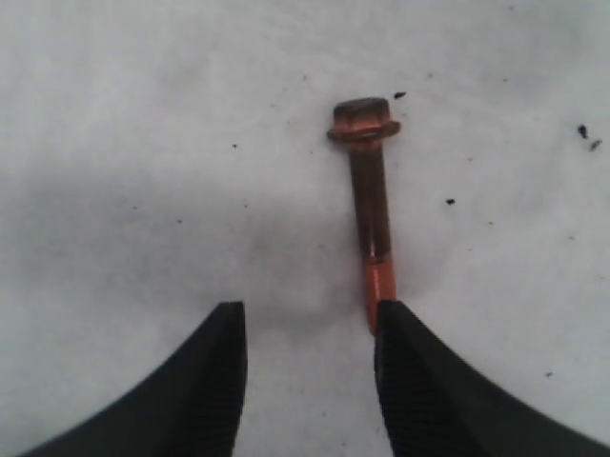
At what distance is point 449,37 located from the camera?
144mm

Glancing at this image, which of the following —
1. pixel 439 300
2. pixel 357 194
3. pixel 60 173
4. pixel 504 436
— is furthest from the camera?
pixel 439 300

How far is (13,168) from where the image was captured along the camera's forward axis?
4.59 inches

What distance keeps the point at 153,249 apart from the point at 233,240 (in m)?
0.022

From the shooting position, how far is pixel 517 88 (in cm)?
15.5

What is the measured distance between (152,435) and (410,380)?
47 mm

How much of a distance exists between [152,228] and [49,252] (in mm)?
26

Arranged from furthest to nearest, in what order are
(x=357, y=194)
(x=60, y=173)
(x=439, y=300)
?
(x=439, y=300), (x=357, y=194), (x=60, y=173)

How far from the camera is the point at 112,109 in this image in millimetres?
120

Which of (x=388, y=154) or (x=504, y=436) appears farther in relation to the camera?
(x=388, y=154)

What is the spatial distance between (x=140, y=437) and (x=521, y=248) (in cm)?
14.5

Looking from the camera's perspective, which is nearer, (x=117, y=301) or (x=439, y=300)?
(x=117, y=301)

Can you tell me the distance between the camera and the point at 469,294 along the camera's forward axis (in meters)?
0.165

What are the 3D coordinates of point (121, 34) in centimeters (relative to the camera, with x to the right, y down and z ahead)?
(-4.6, -4.3, 11.8)

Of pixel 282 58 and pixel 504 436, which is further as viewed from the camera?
pixel 282 58

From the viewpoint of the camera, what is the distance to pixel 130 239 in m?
0.128

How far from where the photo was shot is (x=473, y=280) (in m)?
0.165

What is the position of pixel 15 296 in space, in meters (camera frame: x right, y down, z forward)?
(-0.075, 0.023, 0.122)

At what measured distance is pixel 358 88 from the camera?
5.46 inches

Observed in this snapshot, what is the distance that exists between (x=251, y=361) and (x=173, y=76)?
0.086 metres

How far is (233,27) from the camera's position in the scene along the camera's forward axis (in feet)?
0.410

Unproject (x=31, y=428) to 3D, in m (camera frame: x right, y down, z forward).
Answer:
(-0.075, 0.060, 0.130)

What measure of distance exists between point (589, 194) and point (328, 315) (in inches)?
4.17
